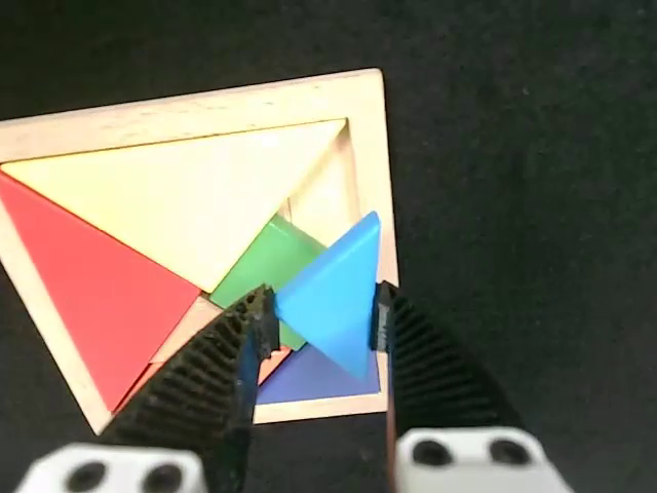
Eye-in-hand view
how far away is the surface at [97, 37] from the surface at [440, 335]
[inches] Roughly is fine. Leave out the unit.
Answer: 5
Length of the straight line joining the surface at [274, 443] and the surface at [83, 47]? [inches] Roughly is fine. Leave out the unit.
Answer: 6
For the surface at [275, 54] and the surface at [274, 443], which is farther from the camera?
Answer: surface at [274, 443]
